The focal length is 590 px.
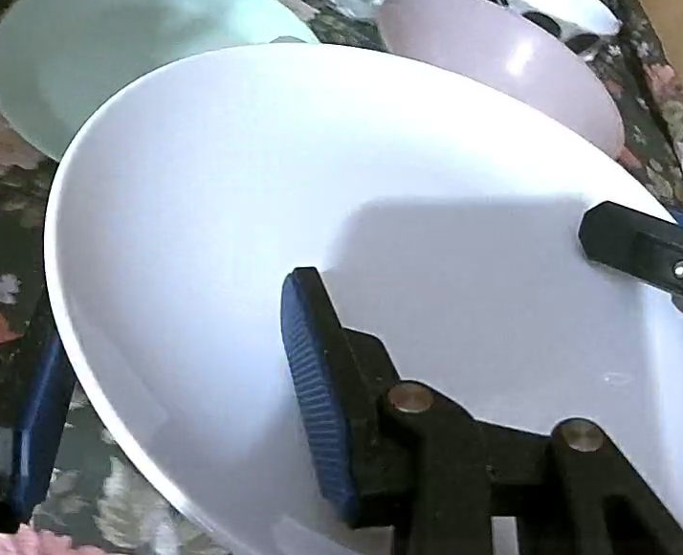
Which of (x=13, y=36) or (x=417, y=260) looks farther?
(x=13, y=36)

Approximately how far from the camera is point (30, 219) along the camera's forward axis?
0.21 meters

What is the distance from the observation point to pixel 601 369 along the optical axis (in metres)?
0.16

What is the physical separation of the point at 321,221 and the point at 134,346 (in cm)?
7.0

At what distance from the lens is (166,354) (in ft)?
0.36

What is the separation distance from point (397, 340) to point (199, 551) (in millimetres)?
98

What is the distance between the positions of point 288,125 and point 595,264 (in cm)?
11.1

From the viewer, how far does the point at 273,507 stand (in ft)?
0.33

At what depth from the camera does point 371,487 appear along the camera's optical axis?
76 mm

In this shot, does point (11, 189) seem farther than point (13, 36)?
No

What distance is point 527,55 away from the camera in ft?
1.17

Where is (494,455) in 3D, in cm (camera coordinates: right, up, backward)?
(2.4, -2.7, -8.4)

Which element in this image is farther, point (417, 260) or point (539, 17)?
point (539, 17)

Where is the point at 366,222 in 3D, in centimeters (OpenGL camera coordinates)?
(0.7, 1.5, -16.6)

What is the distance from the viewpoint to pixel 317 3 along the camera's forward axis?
38.4 centimetres

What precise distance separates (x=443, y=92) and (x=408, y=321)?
8.7cm

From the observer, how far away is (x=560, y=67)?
0.35 meters

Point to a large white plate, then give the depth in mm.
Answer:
(379, 288), 156 mm
